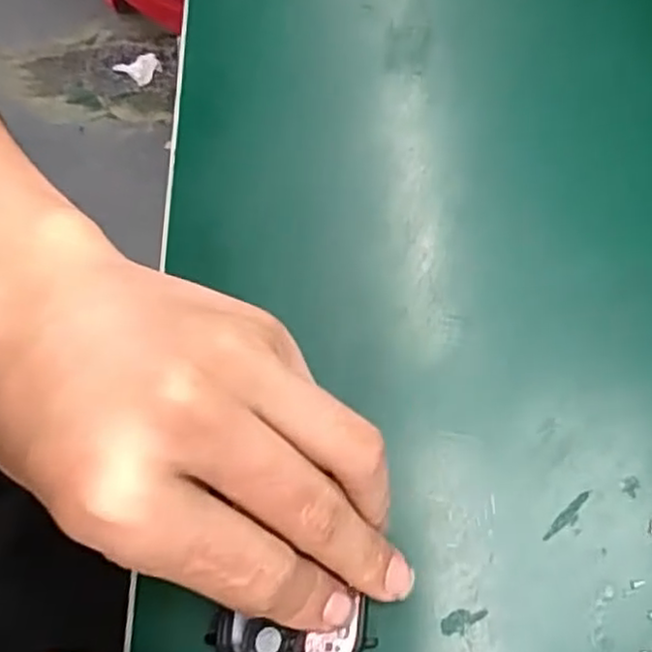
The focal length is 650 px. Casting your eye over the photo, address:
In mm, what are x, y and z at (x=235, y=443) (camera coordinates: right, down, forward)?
(-19, 26, 162)

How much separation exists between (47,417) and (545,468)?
15.2cm

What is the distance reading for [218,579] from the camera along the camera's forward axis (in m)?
0.165

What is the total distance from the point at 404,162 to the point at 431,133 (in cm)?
2.3

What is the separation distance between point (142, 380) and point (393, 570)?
0.099 meters

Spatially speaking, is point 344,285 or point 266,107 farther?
point 266,107

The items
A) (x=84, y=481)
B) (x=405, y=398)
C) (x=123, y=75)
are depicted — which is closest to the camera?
(x=84, y=481)

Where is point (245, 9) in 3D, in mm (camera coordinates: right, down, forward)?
(-38, -155, 310)

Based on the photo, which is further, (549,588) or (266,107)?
(266,107)

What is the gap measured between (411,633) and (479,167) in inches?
6.98

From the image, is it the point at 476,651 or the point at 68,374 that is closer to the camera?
the point at 68,374

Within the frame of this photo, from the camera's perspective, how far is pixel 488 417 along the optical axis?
0.231 meters

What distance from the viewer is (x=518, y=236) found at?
0.255 meters

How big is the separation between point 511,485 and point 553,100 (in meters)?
0.176

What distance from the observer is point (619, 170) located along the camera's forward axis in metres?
0.263

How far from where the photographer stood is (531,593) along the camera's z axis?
8.38 inches

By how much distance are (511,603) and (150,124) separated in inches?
44.12

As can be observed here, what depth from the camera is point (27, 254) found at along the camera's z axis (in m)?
0.207

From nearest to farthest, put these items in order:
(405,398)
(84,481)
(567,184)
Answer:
1. (84,481)
2. (405,398)
3. (567,184)

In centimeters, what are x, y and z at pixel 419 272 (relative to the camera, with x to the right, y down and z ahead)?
(3.8, -2.2, 25.4)

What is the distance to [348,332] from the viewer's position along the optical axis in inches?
9.77

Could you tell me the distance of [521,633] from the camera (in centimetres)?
21.0

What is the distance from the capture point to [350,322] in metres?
0.249
